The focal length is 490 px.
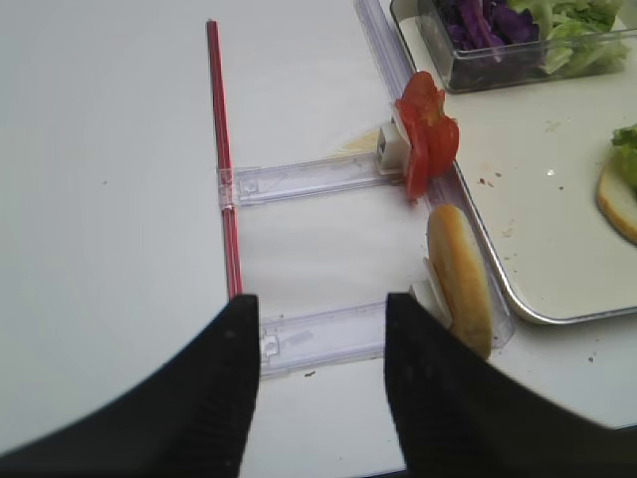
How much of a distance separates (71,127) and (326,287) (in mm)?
282

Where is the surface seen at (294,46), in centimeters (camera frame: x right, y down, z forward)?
(-2.6, -17.5, 50.3)

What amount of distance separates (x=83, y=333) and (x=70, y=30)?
1.146 ft

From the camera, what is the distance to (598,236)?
372mm

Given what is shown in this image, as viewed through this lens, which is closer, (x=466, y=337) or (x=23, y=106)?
(x=466, y=337)

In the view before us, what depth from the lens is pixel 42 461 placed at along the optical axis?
0.054 meters

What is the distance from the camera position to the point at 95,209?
39.8 centimetres

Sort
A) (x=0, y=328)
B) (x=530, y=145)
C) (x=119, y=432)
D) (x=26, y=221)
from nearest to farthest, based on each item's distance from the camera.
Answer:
(x=119, y=432) → (x=0, y=328) → (x=26, y=221) → (x=530, y=145)

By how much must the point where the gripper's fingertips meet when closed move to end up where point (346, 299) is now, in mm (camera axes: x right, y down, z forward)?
(19, 32, 229)

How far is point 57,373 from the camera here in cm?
32.7

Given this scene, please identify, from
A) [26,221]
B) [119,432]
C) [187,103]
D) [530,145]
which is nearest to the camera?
[119,432]

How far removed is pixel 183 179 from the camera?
41.2 centimetres

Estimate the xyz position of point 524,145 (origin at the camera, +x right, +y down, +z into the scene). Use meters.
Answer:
(0.176, -0.060, 0.422)

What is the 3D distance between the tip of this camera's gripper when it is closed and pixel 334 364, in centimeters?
21.6

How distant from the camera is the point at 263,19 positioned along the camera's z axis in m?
0.529

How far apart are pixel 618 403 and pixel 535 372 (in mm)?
51

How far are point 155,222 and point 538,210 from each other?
303 mm

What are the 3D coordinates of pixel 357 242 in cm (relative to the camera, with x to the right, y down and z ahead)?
(3.0, 2.0, 37.5)

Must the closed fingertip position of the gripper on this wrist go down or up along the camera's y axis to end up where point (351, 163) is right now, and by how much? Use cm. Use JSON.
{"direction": "up", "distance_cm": 7.3}

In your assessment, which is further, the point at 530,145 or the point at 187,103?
the point at 187,103

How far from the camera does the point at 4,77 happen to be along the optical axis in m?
0.488

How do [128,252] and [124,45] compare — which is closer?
[128,252]

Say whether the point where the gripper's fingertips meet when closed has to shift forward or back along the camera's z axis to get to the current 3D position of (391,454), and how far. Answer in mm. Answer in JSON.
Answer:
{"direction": "forward", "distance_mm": 175}

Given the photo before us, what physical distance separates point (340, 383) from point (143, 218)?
7.94 inches

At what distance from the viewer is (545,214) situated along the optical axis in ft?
1.259

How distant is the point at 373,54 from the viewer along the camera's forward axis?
1.618 ft

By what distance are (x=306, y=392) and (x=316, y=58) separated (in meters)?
0.325
